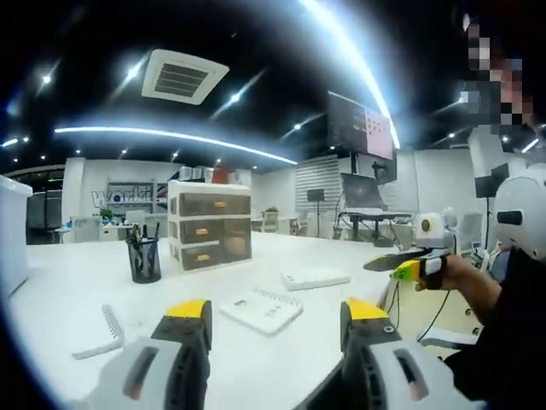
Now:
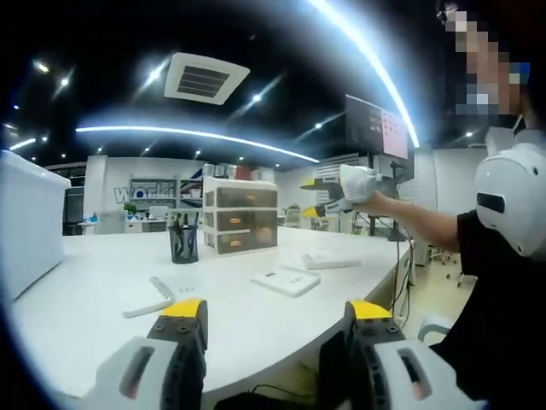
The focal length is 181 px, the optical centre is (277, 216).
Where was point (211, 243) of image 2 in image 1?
[177, 255]
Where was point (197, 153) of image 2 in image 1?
[174, 155]
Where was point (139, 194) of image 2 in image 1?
[116, 198]
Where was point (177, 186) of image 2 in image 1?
[153, 190]
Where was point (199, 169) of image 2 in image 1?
[176, 172]
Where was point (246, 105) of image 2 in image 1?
[224, 105]
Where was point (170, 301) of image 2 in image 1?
[118, 342]
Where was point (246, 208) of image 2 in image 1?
[214, 217]
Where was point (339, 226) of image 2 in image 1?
[319, 228]
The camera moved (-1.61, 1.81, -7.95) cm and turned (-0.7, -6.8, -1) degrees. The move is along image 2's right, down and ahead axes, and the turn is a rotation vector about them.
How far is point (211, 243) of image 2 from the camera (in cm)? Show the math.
Same point in image 1: (177, 255)
Lens distortion: too large to triangulate
Depth by eye ≈ 57.6 cm
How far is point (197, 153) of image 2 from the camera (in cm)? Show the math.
Same point in image 1: (174, 155)
Lens distortion: too large to triangulate
Depth by eye ≈ 475.9 cm
